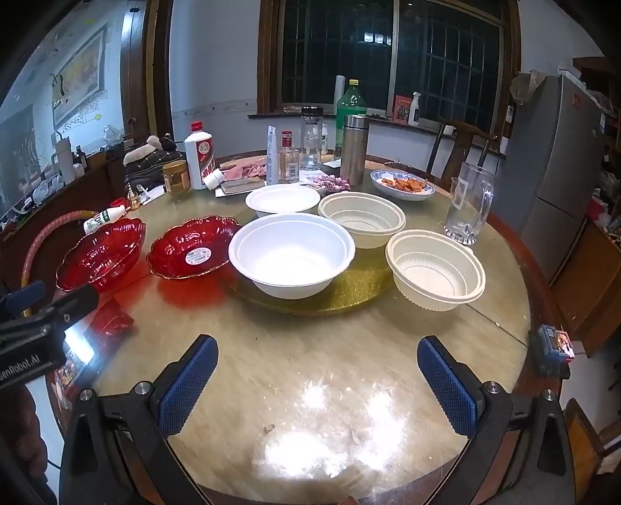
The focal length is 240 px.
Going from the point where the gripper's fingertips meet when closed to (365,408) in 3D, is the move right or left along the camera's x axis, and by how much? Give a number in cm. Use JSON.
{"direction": "right", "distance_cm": 4.9}

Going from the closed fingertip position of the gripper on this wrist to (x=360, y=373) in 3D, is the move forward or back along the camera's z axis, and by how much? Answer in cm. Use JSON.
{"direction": "forward", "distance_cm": 11.5}

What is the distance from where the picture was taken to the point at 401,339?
0.279 meters

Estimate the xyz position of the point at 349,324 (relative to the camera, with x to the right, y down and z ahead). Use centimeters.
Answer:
(4.2, 7.4, 29.6)

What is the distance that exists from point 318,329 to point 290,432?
132 millimetres

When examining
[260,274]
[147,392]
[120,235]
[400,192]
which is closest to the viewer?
[147,392]

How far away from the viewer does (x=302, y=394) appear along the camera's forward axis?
224mm

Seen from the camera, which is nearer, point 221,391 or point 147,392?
point 147,392

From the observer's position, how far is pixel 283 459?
169 mm

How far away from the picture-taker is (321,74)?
1.345 meters

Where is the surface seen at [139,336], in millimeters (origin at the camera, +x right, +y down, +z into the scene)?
(-246, 98, 254)

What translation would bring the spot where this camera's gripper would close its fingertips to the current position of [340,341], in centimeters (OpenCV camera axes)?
(2.7, 5.4, 14.7)

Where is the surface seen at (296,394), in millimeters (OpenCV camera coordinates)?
(-21, 135, 225)

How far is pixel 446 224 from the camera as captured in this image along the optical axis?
446 millimetres

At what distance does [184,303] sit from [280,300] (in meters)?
0.149

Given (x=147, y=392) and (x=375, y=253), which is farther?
(x=375, y=253)

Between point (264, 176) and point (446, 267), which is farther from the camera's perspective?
point (264, 176)

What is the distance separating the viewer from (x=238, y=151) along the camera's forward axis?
1673 mm

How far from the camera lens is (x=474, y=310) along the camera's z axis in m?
0.308

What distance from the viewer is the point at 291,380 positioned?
9.33 inches

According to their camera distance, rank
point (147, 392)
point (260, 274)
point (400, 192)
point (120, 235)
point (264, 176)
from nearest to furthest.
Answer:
point (147, 392)
point (260, 274)
point (120, 235)
point (400, 192)
point (264, 176)

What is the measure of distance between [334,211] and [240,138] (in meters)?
1.606

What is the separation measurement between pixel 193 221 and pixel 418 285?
0.367 meters

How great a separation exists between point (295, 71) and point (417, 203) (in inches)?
61.54

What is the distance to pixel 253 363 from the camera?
0.250 meters

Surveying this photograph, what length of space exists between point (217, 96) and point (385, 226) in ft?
6.005

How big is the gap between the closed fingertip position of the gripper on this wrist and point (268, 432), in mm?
149
